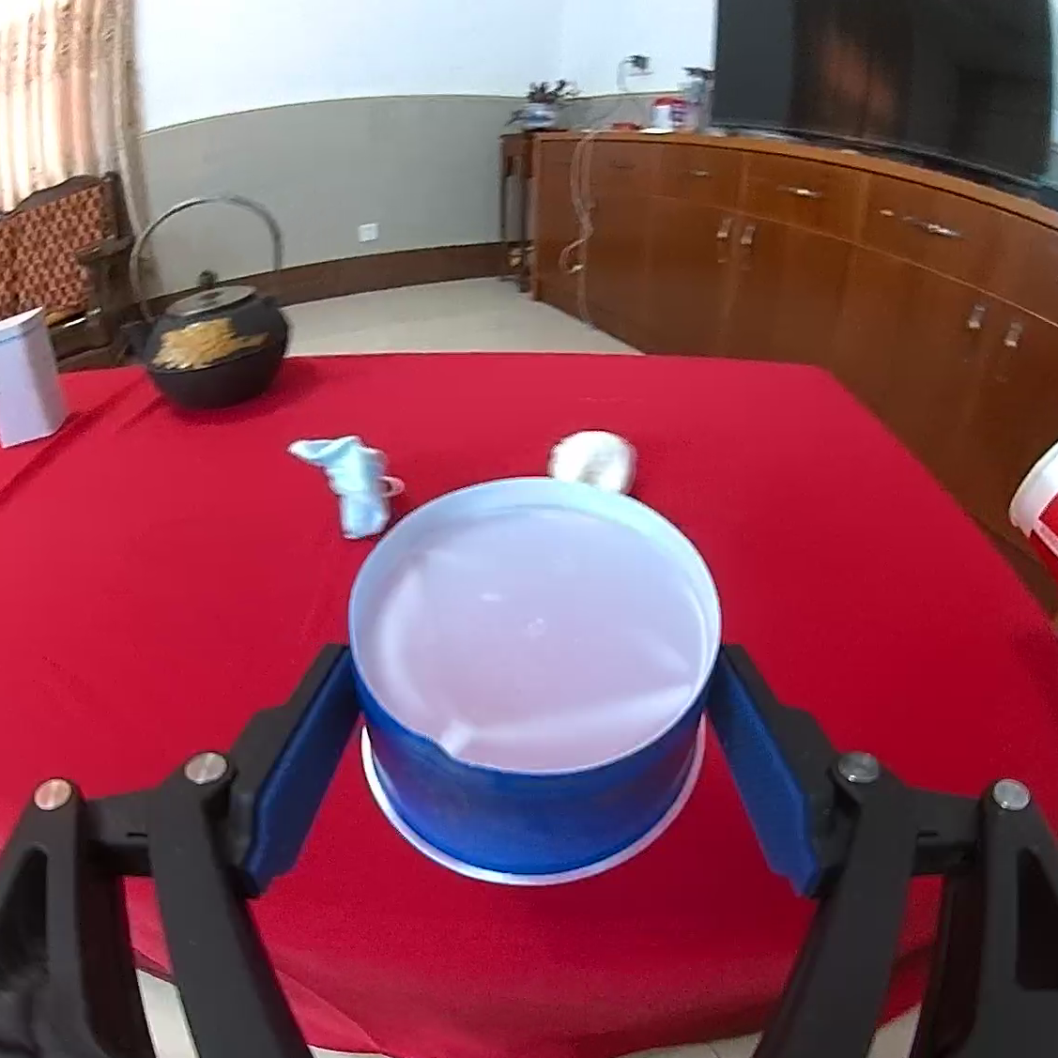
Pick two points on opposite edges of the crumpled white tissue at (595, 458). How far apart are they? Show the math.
Actual size ≈ 5.1 cm
Edge pixels: (552, 449), (635, 468)
Size in the image = √((635 − 552)² + (468 − 449)²) = 85 px
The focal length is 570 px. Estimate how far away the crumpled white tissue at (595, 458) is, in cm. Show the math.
Depth = focal length × actual size / size in the image = 570 × 5.1 / 85 = 34.2 cm
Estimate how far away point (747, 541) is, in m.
0.31
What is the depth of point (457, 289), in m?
2.57
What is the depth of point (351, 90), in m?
1.98
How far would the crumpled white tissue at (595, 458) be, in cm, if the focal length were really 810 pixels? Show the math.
Depth = focal length × actual size / size in the image = 810 × 5.1 / 85 = 48.6 cm
